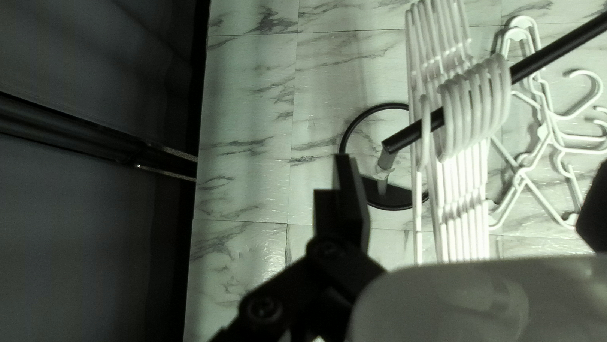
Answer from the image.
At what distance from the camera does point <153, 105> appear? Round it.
73 centimeters
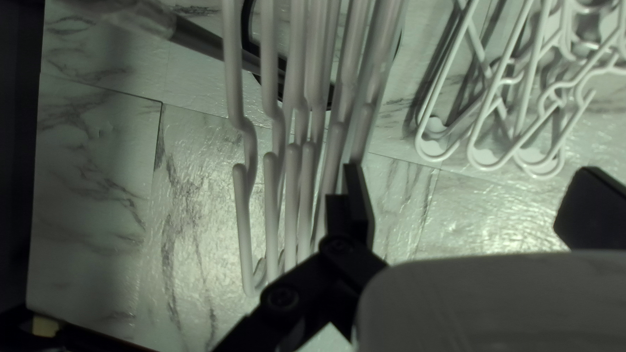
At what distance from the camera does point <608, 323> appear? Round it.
7 centimeters
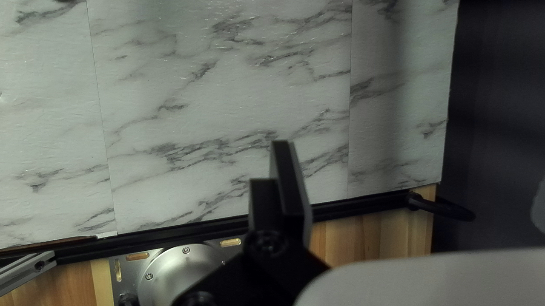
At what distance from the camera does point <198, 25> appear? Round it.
51 centimeters
